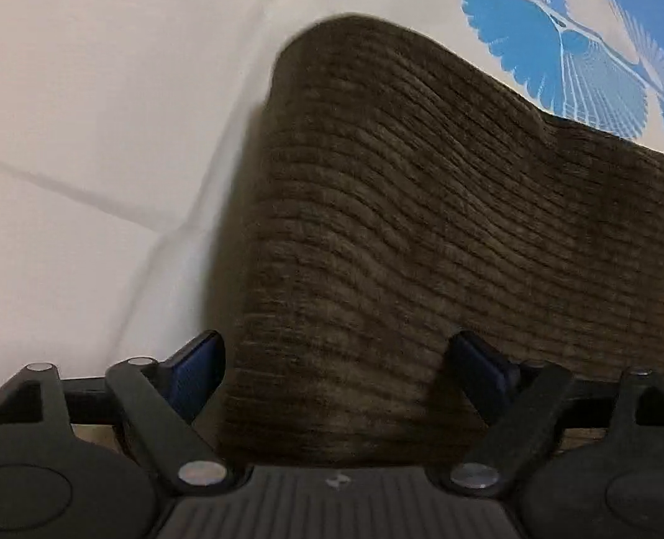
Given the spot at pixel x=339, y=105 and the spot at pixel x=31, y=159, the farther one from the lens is the spot at pixel x=31, y=159.
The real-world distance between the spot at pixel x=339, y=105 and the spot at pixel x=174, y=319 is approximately 12 centimeters.
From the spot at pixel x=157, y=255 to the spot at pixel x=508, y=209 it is 15 centimeters.
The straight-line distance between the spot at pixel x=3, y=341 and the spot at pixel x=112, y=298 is 6 centimeters.
